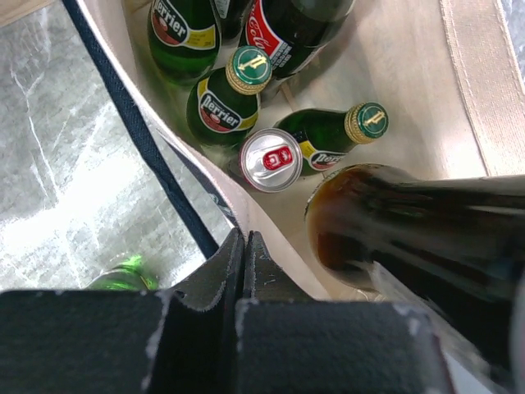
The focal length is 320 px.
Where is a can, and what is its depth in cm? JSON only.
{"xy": [268, 163], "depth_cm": 25.7}
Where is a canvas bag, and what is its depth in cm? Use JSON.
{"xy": [435, 61], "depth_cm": 19.8}
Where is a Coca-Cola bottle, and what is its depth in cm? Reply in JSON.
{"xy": [292, 29], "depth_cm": 20.8}
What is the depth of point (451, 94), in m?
0.195
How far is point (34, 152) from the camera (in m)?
0.331
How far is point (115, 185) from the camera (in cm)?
35.2
